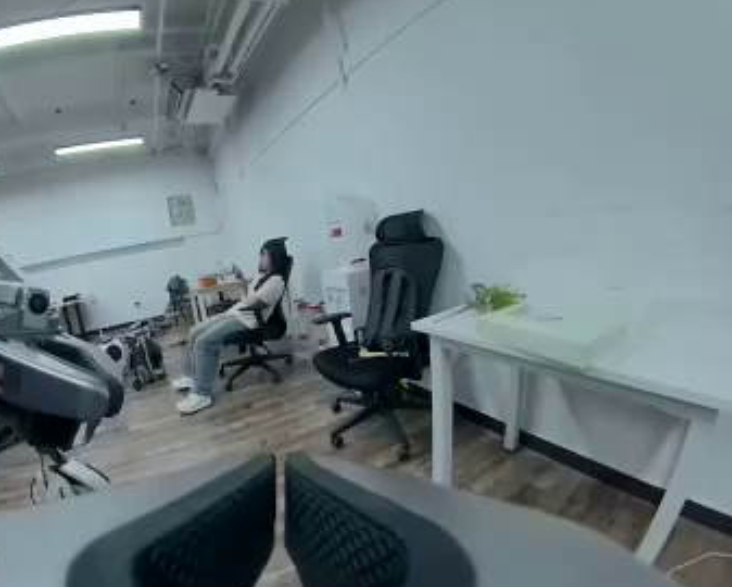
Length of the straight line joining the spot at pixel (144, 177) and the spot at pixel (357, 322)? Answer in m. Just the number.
5.07
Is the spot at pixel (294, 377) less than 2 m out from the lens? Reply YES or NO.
NO
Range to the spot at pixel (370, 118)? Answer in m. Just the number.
1.97
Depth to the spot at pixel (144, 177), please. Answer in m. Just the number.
4.66
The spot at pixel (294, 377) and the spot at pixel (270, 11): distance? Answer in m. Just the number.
2.82
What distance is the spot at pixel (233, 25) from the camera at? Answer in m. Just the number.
1.90
